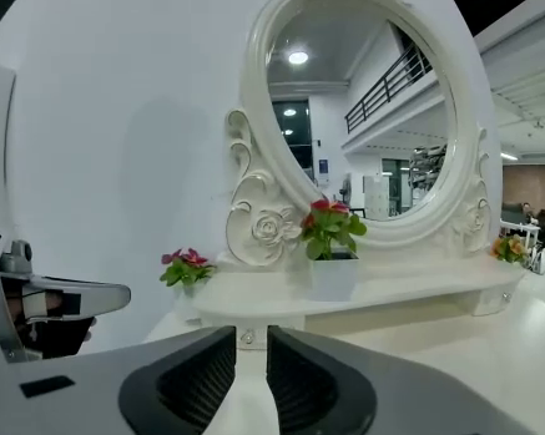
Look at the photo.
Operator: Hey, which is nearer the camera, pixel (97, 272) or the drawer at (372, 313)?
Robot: the drawer at (372, 313)
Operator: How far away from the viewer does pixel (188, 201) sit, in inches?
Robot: 15.3 inches
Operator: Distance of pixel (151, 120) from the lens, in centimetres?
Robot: 36.5 centimetres
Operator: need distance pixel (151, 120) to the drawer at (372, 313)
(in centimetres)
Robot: 62.9 centimetres
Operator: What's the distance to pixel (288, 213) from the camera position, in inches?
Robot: 13.6 inches
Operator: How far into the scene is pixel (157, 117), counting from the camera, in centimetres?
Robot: 36.4 centimetres
